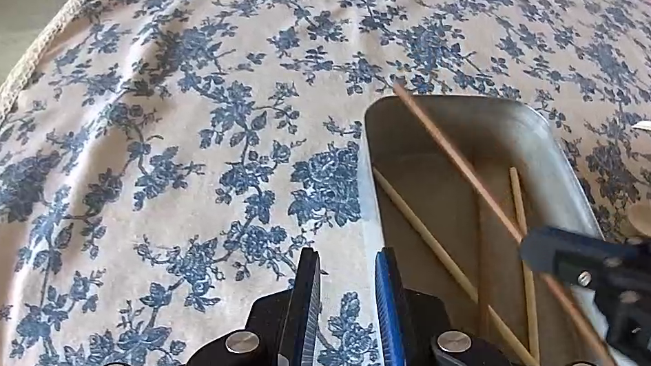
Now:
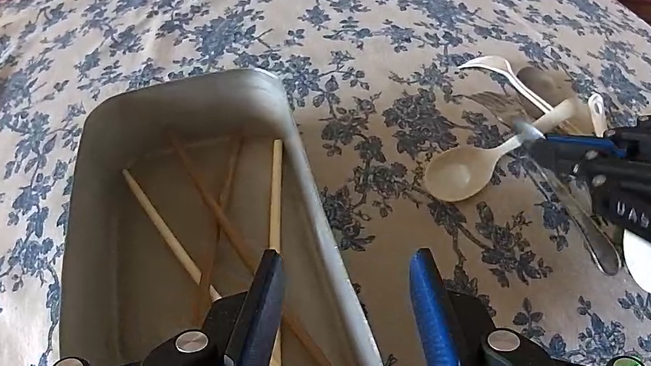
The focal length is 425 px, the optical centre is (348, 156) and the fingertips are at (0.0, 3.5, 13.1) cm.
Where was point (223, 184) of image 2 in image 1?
[478, 202]
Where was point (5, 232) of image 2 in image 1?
[213, 211]
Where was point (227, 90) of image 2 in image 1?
[484, 113]
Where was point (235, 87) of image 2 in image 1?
[493, 113]
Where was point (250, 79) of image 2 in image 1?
[512, 109]
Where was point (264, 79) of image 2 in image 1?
[528, 114]
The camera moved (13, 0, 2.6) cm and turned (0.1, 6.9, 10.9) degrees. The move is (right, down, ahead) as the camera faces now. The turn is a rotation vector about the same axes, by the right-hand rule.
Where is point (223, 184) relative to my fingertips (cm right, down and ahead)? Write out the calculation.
Match in image 1: (478, 202)
Lens distortion: small
Without the rotation = (478, 202) rotated by (-0.1, -6.9, -10.9) degrees = (430, 181)
Shift in x = 430 − 223 = 207 px
Pixels from centre = 430 − 348 = 82 px
Depth = (focal length × move right − pixels from centre × move ahead) ÷ shift = (425 × 13 − 82 × 2.6) ÷ 207 = (5525 − 213.2) ÷ 207 = 5311.8 ÷ 207 = 25.7 cm
Right of the camera ≈ -7.8 cm
Down from the camera ≈ 1.8 cm
Offset = (right, down, depth) − fingertips = (-7.8, 1.8, 25.7) − (0.0, 3.5, 13.1) = (-7.8, -1.7, 12.6) cm
Is that point where the fingertips would close? no
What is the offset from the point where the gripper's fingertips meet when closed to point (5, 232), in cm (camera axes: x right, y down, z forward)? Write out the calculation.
Match in image 1: (213, 211)
Lens distortion: too large to triangulate
Depth by eye ≈ 21.7 cm
Right of the camera ≈ -23.5 cm
Down from the camera ≈ 5.3 cm
Offset = (right, down, depth) − fingertips = (-23.5, 5.3, 21.7) − (0.0, 3.5, 13.1) = (-23.5, 1.8, 8.6) cm
Is that point where the fingertips would close? no
